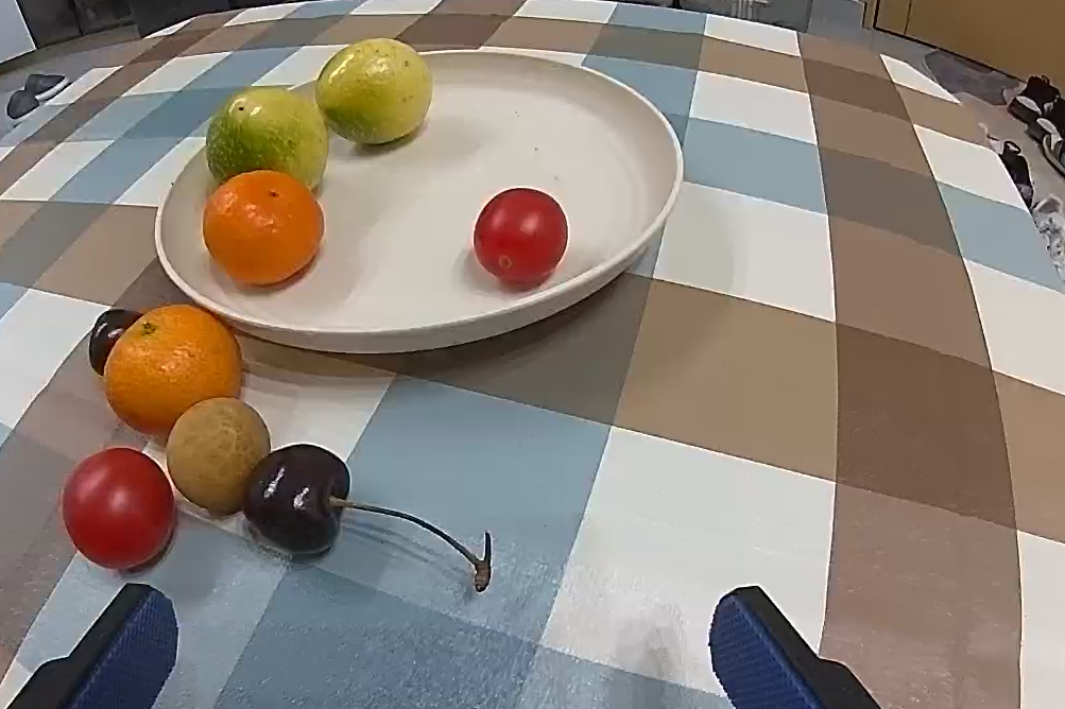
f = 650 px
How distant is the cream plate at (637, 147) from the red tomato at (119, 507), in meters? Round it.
0.22m

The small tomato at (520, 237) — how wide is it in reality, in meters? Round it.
0.03m

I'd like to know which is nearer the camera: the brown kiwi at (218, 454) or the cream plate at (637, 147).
the brown kiwi

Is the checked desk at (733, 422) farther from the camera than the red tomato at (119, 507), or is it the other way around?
the checked desk

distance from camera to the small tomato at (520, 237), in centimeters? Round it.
19cm

